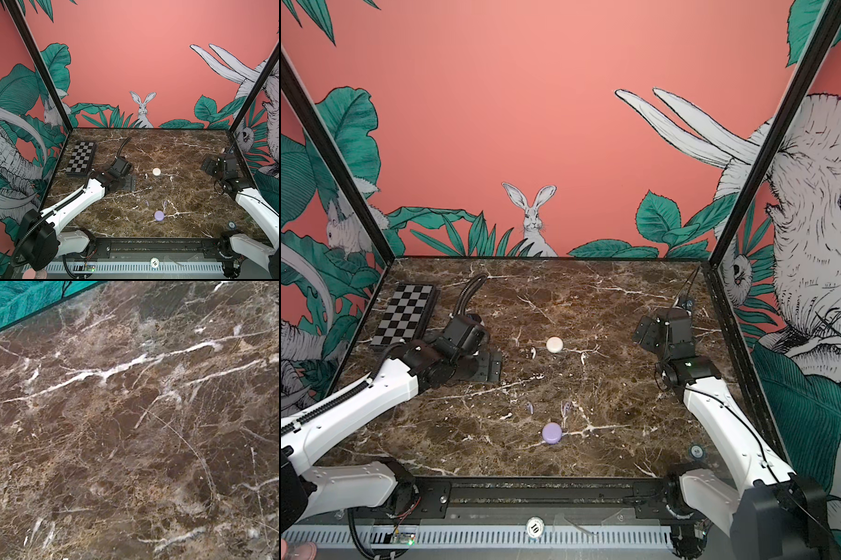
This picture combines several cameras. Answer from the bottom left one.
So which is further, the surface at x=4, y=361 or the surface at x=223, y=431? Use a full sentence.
Depth comparison of the surface at x=4, y=361 and the surface at x=223, y=431: the farther is the surface at x=4, y=361.
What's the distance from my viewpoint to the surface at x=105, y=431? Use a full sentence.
The distance from the camera to the surface at x=105, y=431 comes out to 33.8 centimeters.
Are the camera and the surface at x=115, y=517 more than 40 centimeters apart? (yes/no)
No.
